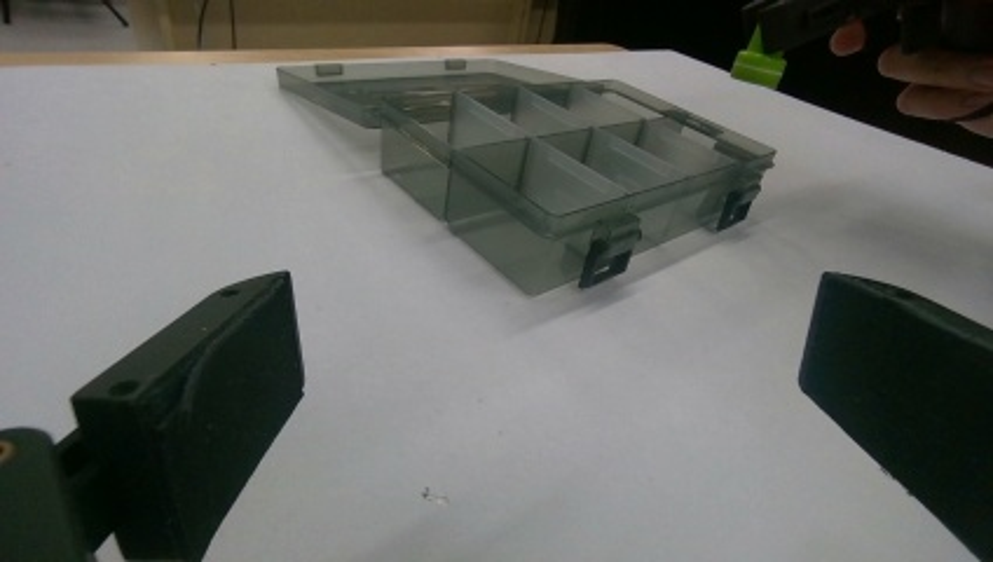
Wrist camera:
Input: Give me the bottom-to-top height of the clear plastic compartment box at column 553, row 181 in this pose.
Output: 0.04 m
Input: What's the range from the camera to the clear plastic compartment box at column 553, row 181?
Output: 0.25 m
